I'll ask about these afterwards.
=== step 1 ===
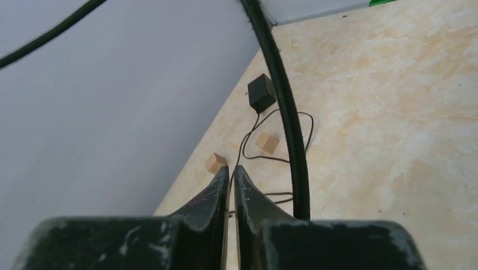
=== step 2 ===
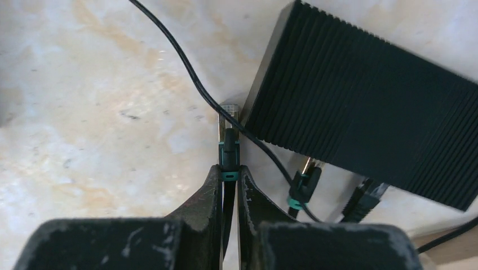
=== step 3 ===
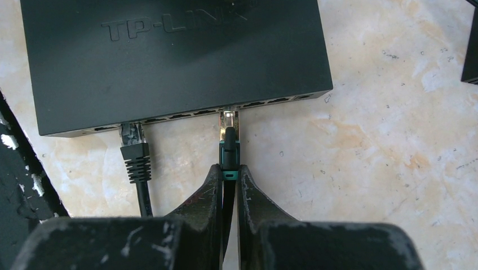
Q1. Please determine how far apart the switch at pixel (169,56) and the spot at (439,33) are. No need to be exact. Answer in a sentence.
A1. In the real scene, the switch at pixel (169,56) and the spot at (439,33) are separated by 7 in, point to point.

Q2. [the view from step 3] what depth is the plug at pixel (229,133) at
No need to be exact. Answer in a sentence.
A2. The distance between the lens and the plug at pixel (229,133) is 5 in.

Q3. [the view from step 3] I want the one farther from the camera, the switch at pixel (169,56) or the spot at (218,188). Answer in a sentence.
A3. Ranking the switch at pixel (169,56) and the spot at (218,188) by depth, the farther comes out as the switch at pixel (169,56).

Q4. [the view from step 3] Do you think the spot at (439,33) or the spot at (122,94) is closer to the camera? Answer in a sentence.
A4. Measured from the camera, the closer of the spot at (439,33) and the spot at (122,94) is the spot at (122,94).

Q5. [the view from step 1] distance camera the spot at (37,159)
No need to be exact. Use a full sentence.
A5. The camera's distance to the spot at (37,159) comes out to 21 in.

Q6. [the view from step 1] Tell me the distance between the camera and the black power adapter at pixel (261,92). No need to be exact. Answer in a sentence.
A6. From where the picture was taken, the black power adapter at pixel (261,92) is about 19 in away.

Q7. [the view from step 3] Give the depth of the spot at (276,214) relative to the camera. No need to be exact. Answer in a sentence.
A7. Seen from the camera, the spot at (276,214) lies at a depth of 3 in.

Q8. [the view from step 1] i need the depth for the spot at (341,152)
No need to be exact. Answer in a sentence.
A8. The spot at (341,152) has a depth from the camera of 12 in.

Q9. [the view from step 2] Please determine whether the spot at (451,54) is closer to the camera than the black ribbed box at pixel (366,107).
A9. No

